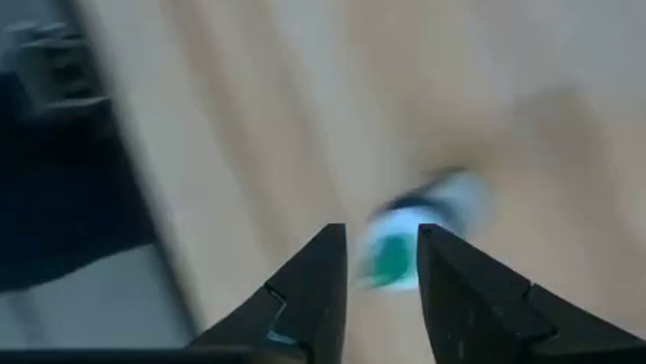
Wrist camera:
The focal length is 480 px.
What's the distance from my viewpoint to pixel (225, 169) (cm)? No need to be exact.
Roughly 31 centimeters from the viewpoint.
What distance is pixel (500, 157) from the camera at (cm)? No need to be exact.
Its depth is about 24 centimeters.
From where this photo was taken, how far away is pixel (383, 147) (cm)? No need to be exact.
It's 26 centimeters away.
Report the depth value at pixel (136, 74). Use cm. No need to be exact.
It's about 33 centimeters away.
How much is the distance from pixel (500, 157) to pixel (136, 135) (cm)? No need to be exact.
Somewhere around 24 centimeters.
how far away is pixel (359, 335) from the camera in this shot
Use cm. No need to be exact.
About 29 centimeters from the camera.
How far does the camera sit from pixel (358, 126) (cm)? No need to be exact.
About 27 centimeters.
